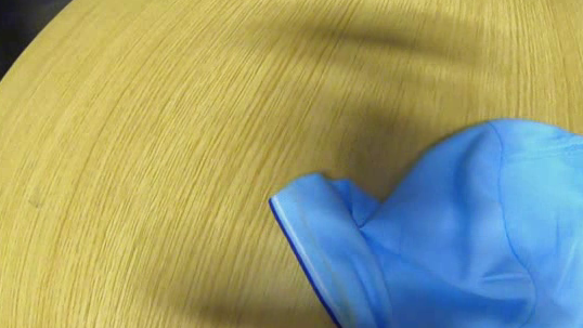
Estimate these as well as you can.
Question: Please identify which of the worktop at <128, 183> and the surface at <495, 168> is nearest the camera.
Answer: The surface at <495, 168>.

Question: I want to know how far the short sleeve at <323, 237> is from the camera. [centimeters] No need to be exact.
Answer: 15 centimeters.

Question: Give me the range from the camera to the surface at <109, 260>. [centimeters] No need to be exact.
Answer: 16 centimeters.

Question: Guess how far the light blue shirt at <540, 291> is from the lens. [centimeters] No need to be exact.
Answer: 13 centimeters.

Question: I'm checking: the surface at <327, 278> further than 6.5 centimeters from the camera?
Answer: Yes.

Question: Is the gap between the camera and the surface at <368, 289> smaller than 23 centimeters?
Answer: Yes.

